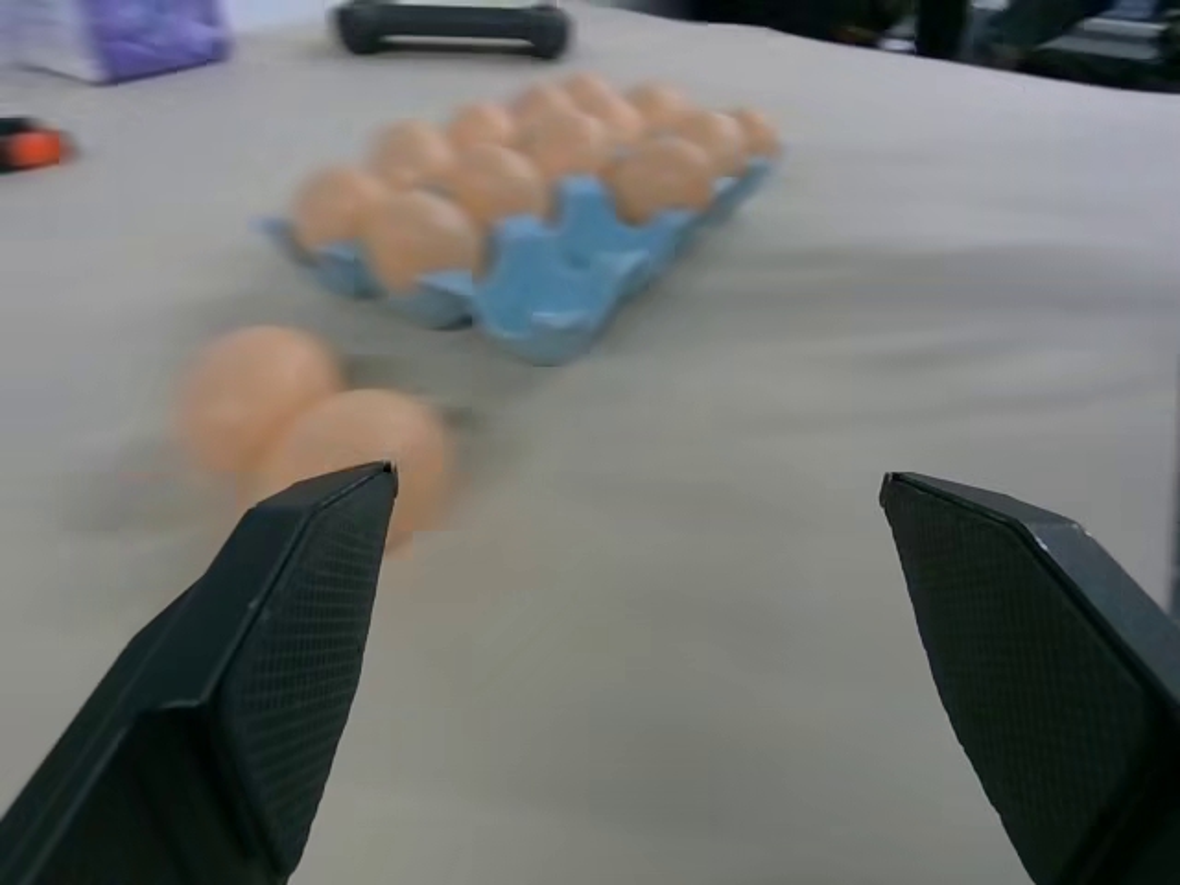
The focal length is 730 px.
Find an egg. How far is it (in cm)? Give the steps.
Pixel: (260, 377)
Opposite edges: (185, 445), (310, 336)
Apparent size = √((310 - 185)² + (445 - 336)²) = 166 px
True size ≈ 4.4 cm
Distance from the camera = focal length · true size / apparent size = 730 · 4.4 / 166 = 19.3 cm
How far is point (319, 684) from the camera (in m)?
0.07
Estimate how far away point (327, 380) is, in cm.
20.3
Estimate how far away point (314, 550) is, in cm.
7.3
